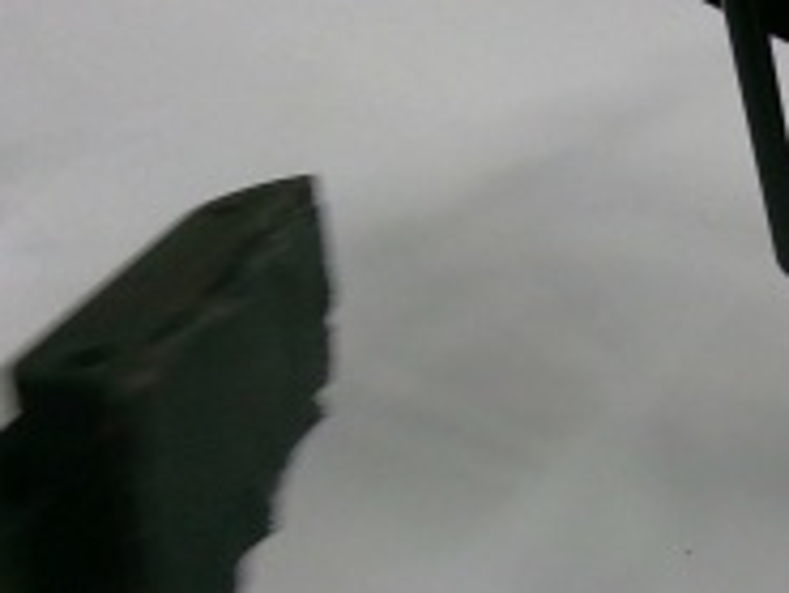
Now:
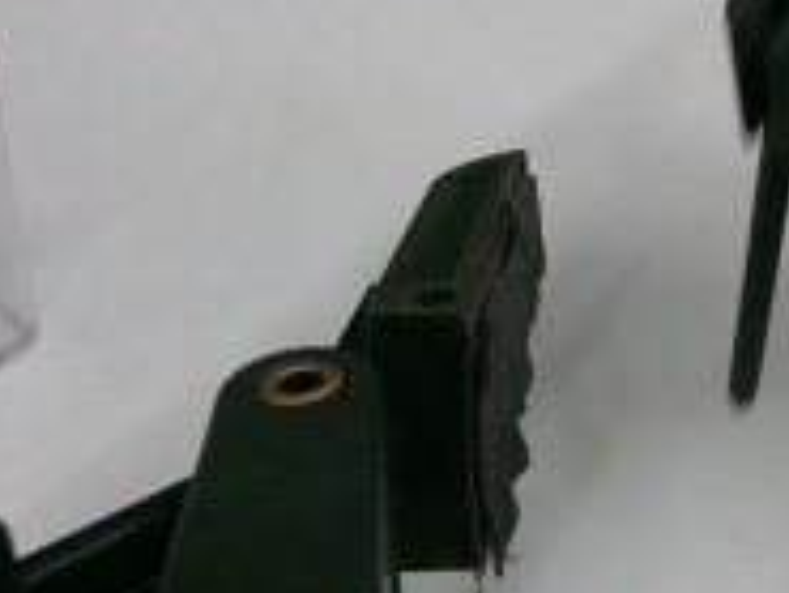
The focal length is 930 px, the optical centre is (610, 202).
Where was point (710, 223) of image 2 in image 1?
[713, 250]
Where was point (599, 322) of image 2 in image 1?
[580, 323]
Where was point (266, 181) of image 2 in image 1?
[262, 140]
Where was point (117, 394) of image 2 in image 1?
[57, 308]
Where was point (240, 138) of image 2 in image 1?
[245, 99]
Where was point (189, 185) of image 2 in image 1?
[183, 132]
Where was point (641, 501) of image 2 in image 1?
[594, 503]
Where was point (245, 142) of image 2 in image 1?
[248, 103]
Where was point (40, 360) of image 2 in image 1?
out of view
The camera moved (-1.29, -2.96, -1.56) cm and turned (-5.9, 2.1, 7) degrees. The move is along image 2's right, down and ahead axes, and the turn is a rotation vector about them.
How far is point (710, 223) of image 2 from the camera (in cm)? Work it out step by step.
In image 1: (713, 250)
Lens distortion: small
Without the rotation = (713, 250) rotated by (5.9, -2.1, -7) degrees = (678, 144)
Parallax in y = 144 - 223 = -79 px
Pixels from centre = 144 - 202 = -58 px
Depth = (focal length × move down - pixels from centre × move ahead) / parallax = (930 × (-2.96) - (-58) × (-1.56)) / (-79) = (-2752.8 - 90.48) / (-79) = -2843.28 / (-79) = 36.0 cm
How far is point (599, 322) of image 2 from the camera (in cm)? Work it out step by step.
In image 1: (580, 323)
Lens distortion: small
Without the rotation = (580, 323) rotated by (5.9, -2.1, -7) degrees = (555, 232)
Parallax in y = 232 - 322 = -90 px
Pixels from centre = 232 - 202 = 30 px
Depth = (focal length × move down - pixels from centre × move ahead) / parallax = (930 × (-2.96) - 30 × (-1.56)) / (-90) = (-2752.8 - (-46.8)) / (-90) = -2706 / (-90) = 30.1 cm
